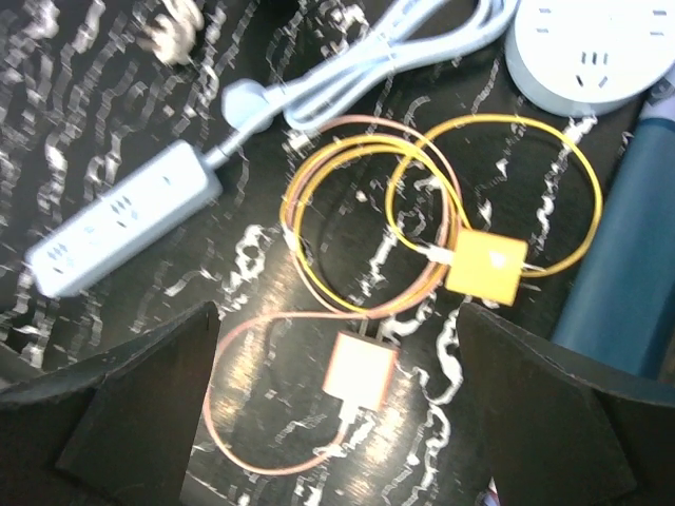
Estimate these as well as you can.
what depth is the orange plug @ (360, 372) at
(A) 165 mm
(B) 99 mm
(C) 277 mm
C
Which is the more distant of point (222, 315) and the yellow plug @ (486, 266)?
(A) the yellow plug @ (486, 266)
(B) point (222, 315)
B
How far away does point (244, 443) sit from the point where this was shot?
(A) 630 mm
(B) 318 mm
B
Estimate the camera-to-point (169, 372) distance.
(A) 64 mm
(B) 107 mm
B
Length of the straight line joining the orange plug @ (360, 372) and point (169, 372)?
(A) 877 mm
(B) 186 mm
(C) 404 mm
B
